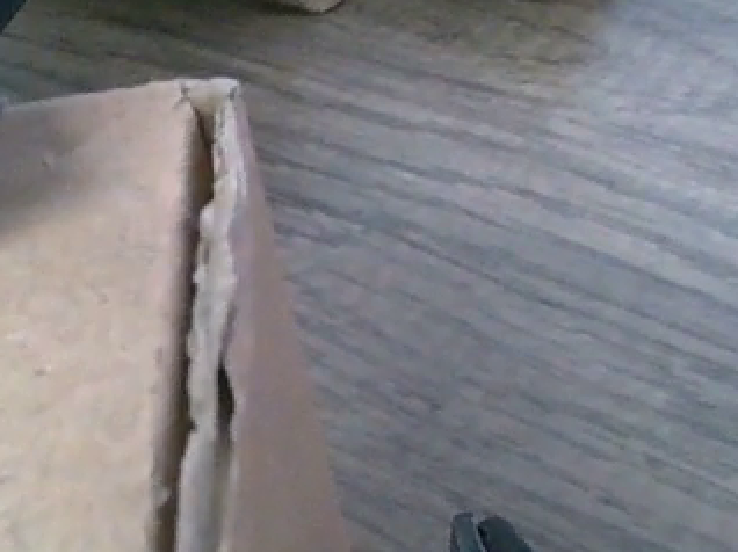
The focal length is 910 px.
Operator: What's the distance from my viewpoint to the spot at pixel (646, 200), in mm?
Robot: Maybe 178 mm.
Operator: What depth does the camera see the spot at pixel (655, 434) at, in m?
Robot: About 0.144 m.
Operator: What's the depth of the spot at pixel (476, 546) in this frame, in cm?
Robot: The depth is 8.6 cm.
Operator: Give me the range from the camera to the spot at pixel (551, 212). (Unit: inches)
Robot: The depth is 7.1 in.
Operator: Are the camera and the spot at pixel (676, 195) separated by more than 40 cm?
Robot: No
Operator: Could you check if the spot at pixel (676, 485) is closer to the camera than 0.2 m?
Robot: Yes
